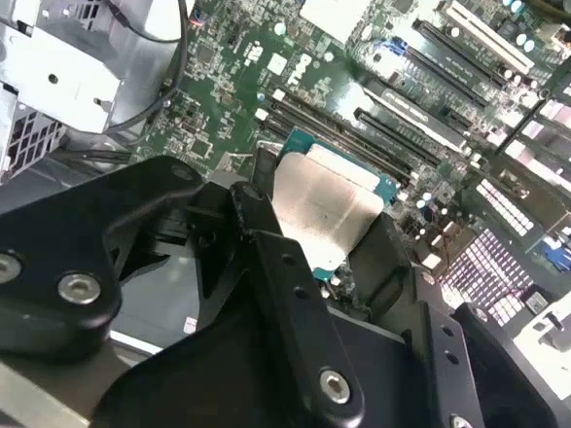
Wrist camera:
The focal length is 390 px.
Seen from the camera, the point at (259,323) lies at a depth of 0.08 m.
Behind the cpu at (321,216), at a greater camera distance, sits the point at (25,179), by 0.19 m.
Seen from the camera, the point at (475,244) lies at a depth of 0.35 m.
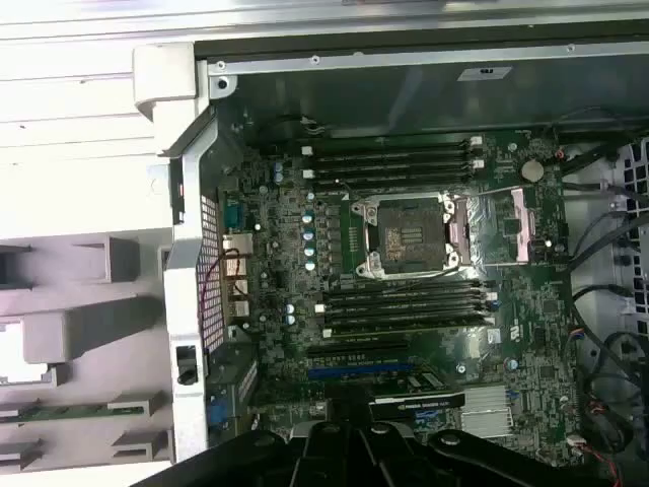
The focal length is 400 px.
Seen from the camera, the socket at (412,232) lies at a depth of 0.36 m.
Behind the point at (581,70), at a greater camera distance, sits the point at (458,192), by 0.11 m.
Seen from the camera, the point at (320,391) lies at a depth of 0.35 m.
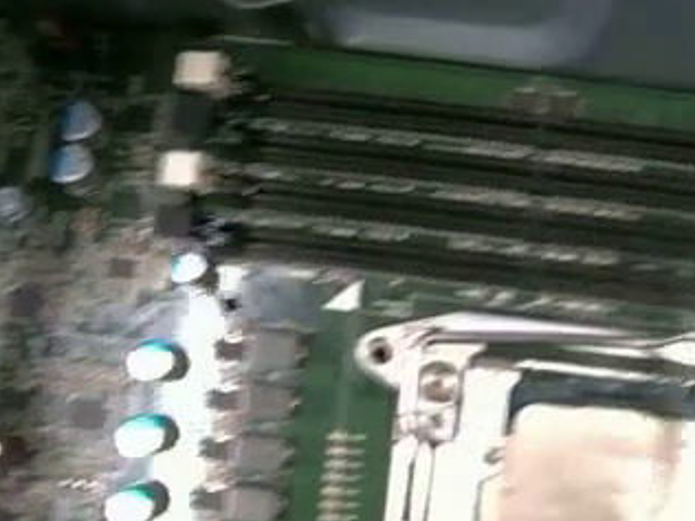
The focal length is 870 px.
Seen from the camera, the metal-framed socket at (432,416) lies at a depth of 0.17 m.
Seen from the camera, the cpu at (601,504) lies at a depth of 0.16 m.
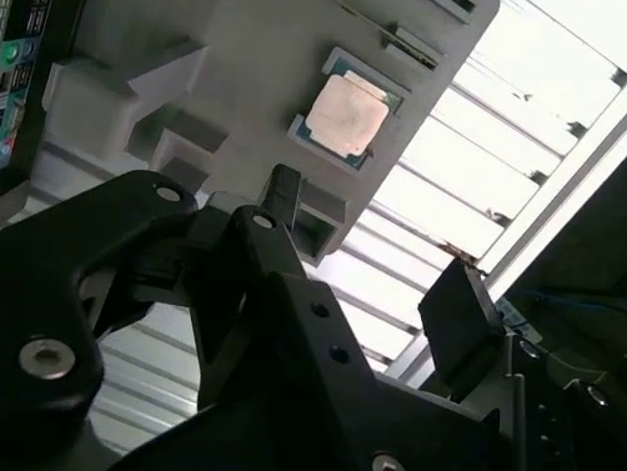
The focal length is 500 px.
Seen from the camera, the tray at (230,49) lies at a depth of 0.31 m.
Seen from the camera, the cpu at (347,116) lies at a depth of 0.31 m.
